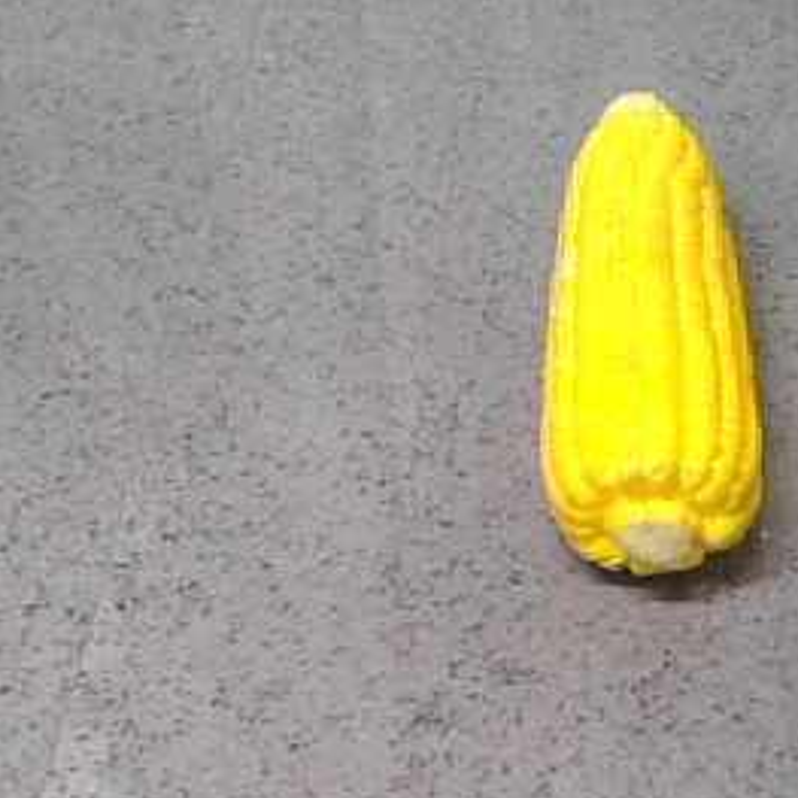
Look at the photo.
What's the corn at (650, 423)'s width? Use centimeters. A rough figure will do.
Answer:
About 5 cm.
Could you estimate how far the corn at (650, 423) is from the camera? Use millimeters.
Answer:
About 340 mm.
